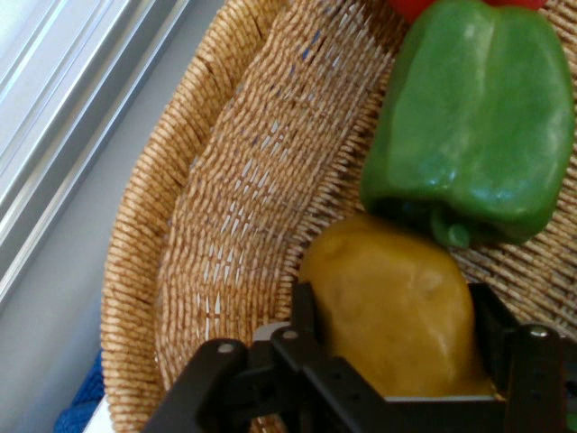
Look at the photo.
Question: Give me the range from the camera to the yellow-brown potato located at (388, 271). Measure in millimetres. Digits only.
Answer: 159

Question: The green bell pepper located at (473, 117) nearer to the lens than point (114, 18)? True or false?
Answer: true

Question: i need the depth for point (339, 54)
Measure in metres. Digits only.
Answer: 0.228

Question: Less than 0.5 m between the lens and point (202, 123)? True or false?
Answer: true

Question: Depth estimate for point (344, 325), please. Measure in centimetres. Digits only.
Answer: 15.9

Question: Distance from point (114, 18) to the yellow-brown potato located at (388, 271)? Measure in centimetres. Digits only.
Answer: 26.3

